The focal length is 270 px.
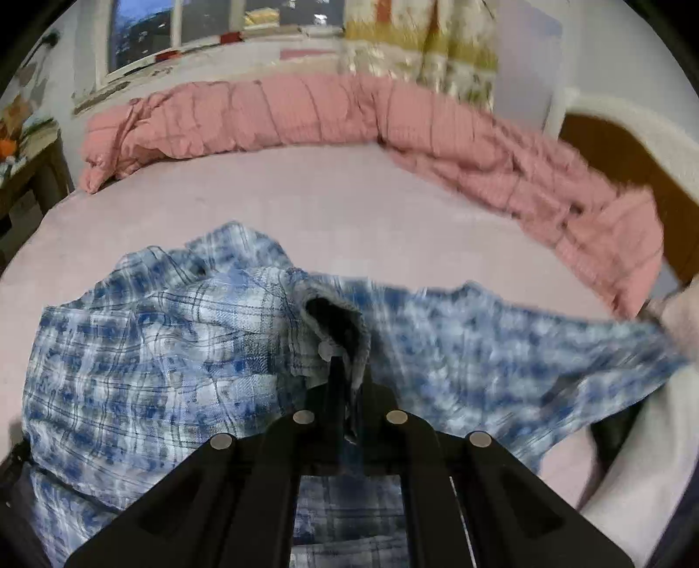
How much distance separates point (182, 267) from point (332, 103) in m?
0.578

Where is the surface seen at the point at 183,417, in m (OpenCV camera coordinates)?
(-0.150, 0.111, 0.191)

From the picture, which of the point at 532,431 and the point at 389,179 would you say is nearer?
the point at 532,431

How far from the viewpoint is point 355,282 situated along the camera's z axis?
0.297 metres

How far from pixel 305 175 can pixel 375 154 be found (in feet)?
0.744

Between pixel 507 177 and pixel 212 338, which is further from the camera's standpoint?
pixel 507 177

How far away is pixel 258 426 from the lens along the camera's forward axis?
197mm

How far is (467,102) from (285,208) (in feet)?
2.739

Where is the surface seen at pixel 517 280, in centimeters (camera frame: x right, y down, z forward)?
(26.1, -2.3, 36.0)

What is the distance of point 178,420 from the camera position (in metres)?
0.188

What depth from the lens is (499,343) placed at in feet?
0.917

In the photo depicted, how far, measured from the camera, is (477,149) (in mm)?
491

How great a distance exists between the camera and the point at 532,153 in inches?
18.79

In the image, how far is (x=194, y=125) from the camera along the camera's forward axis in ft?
1.674

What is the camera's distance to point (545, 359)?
26.8 cm

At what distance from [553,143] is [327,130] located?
0.627 metres

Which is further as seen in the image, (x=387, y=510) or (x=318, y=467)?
(x=387, y=510)
